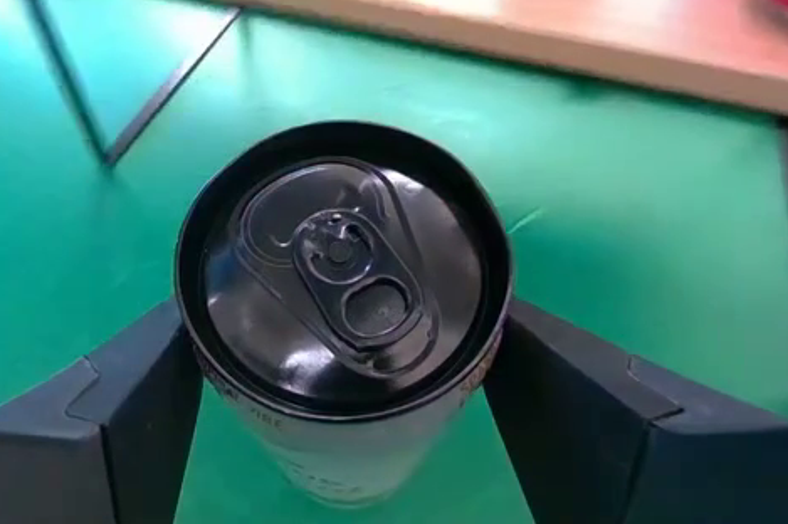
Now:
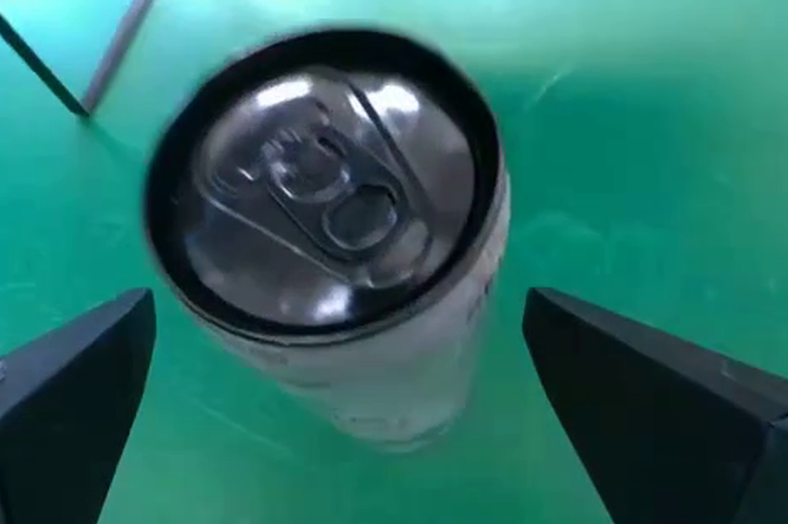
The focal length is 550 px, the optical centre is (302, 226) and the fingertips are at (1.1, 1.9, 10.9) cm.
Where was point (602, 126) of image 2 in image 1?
[559, 269]
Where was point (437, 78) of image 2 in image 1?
[461, 197]
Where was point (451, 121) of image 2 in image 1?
[467, 239]
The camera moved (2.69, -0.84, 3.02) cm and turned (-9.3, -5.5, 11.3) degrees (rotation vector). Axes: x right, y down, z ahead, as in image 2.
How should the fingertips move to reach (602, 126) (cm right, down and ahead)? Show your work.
Same point in image 1: (559, 269)
Lens distortion: small
With the camera's turn undone = (559, 269) rotated by (9.3, 5.5, -11.3) degrees = (623, 120)
Disparity in x = 623 - 602 = 21 px
Pixels from centre = 623 - 302 = 321 px
Depth = (focal length * move right - pixels from centre * move ahead) / disparity = (550 * 2.69 - 321 * 3.02) / 21 = (1479.5 - 969.42) / 21 = 510.08 / 21 = 24.3 cm
Right of the camera = (x - centre x) * depth / focal length = (602 - 302) * 24.3 / 550 = 13.3 cm
Down from the camera = (y - centre y) * depth / focal length = (126 - 226) * 24.3 / 550 = -4.4 cm
From the fingertips = (right, down, depth) - fingertips = (13.3, -4.4, 24.3) - (1.1, 1.9, 10.9) = (12.2, -6.3, 13.4) cm
Would the fingertips close on that exact spot? no
